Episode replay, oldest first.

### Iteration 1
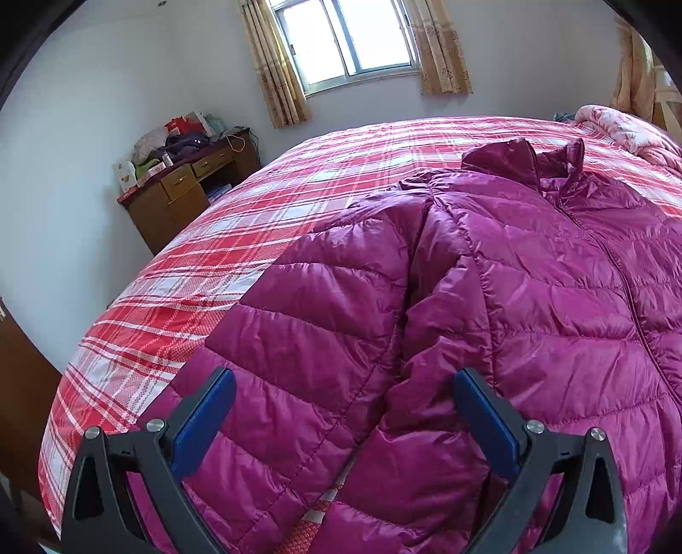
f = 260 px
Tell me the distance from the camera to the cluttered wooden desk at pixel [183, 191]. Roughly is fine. 1.40 metres
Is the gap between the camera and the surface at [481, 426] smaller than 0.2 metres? yep
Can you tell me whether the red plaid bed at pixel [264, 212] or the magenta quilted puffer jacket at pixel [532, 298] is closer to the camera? the magenta quilted puffer jacket

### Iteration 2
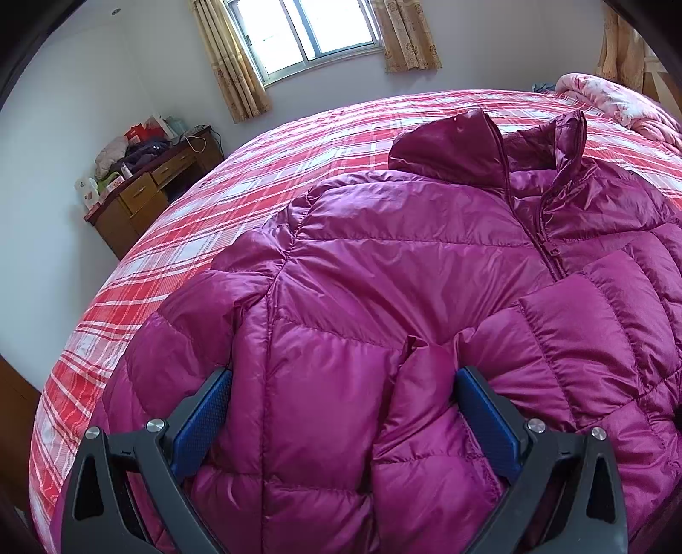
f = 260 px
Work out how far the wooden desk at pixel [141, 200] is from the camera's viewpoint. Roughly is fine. 1.21 metres
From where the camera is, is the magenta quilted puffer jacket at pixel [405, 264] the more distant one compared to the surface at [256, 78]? nope
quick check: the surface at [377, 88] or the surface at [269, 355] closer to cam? the surface at [269, 355]
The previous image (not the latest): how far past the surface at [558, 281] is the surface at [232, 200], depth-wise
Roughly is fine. 0.45 metres
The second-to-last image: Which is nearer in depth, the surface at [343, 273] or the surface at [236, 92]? the surface at [343, 273]

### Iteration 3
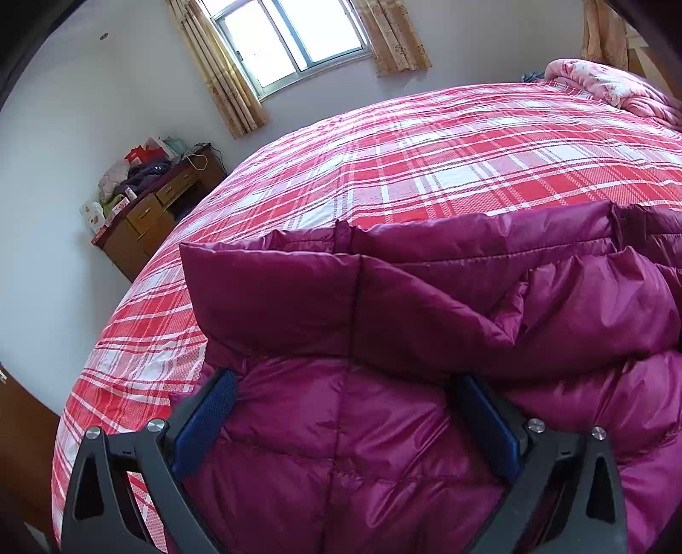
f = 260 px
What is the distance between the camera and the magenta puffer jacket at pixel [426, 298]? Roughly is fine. 0.08 metres
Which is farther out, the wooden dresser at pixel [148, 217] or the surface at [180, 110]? the surface at [180, 110]

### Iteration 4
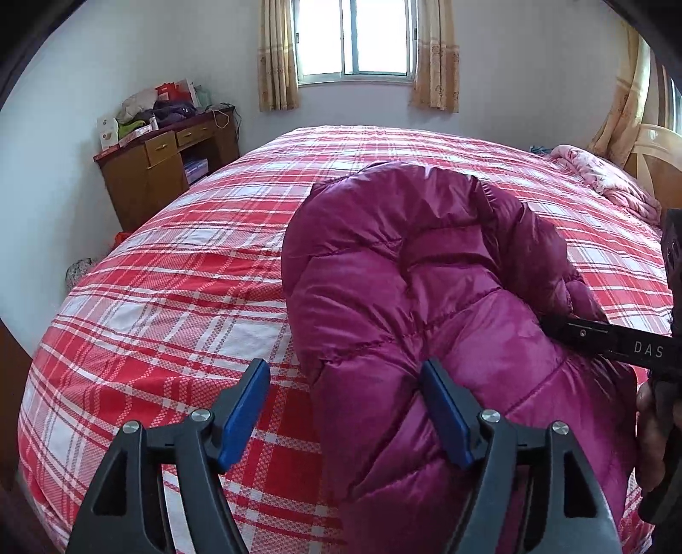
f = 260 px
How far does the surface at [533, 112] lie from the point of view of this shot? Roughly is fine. 1.35 metres
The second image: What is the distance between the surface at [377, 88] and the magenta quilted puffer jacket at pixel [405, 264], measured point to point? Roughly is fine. 1.96 metres
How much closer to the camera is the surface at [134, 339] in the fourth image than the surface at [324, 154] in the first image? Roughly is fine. 0.53 metres
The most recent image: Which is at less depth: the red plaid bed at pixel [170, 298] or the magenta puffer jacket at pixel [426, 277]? the magenta puffer jacket
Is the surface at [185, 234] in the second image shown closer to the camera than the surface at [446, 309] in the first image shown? nope
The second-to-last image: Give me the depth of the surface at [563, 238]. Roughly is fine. 0.07 metres
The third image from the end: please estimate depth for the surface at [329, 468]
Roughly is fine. 0.07 metres
